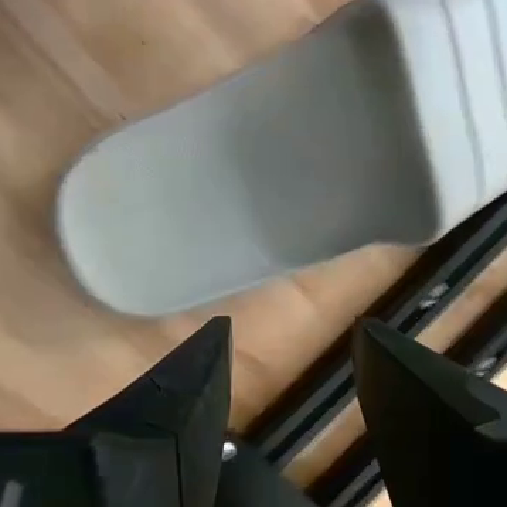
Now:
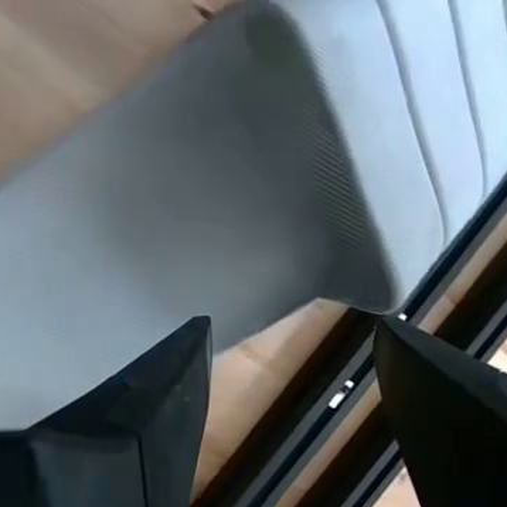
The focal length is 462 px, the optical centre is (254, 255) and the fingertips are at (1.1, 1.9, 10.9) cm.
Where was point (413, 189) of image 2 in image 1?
[457, 144]
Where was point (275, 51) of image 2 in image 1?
[369, 33]
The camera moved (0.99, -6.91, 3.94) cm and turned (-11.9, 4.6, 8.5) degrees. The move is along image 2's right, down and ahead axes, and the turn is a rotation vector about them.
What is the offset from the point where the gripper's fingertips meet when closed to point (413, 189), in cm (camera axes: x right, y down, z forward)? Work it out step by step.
Match in image 1: (457, 144)
Lens distortion: small
With the camera's turn undone = (457, 144) rotated by (11.9, -4.6, -8.5) degrees = (402, 13)
Disparity in y = 13 - 189 = -176 px
Pixels from centre = 13 - 255 = -242 px
Depth = (focal length · move down - pixels from centre · move ahead) / disparity = (462 · (-6.91) - (-242) · 3.94) / (-176) = (-3192.42 - (-953.48)) / (-176) = -2238.94 / (-176) = 12.7 cm
Right of the camera = (x - centre x) · depth / focal length = (413 - 254) · 12.7 / 462 = 4.4 cm
Down from the camera = (y - centre y) · depth / focal length = (189 - 255) · 12.7 / 462 = -1.8 cm
From the fingertips = (right, down, depth) - fingertips = (4.4, -1.8, 12.7) - (1.1, 1.9, 10.9) = (3.3, -3.7, 1.8) cm
Would the fingertips close on that exact spot? no
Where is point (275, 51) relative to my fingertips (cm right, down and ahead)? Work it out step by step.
Match in image 1: (369, 33)
Lens distortion: small
With the camera's turn undone = (369, 33) rotated by (11.9, -4.6, -8.5) degrees = (298, -110)
Disparity in y = -110 - 51 = -161 px
Pixels from centre = -110 - 255 = -365 px
Depth = (focal length · move down - pixels from centre · move ahead) / disparity = (462 · (-6.91) - (-365) · 3.94) / (-161) = (-3192.42 - (-1438.1)) / (-161) = -1754.32 / (-161) = 10.9 cm
Right of the camera = (x - centre x) · depth / focal length = (275 - 254) · 10.9 / 462 = 0.5 cm
Down from the camera = (y - centre y) · depth / focal length = (51 - 255) · 10.9 / 462 = -4.8 cm
From the fingertips = (right, down, depth) - fingertips = (0.5, -4.8, 10.9) - (1.1, 1.9, 10.9) = (-0.6, -6.7, 0.0) cm
Would the fingertips close on that exact spot? no
